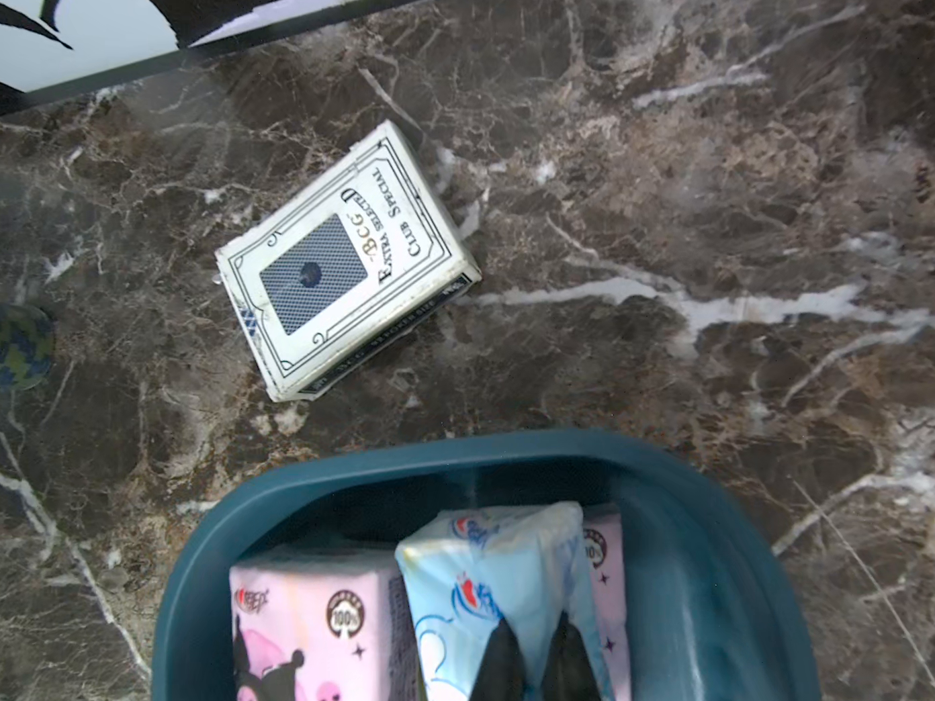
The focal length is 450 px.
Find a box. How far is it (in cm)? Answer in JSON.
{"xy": [353, 262], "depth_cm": 17.5}
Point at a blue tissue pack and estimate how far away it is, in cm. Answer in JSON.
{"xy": [492, 565], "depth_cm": 10.3}
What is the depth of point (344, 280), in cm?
17.5
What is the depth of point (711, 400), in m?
0.163
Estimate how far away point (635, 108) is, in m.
0.178
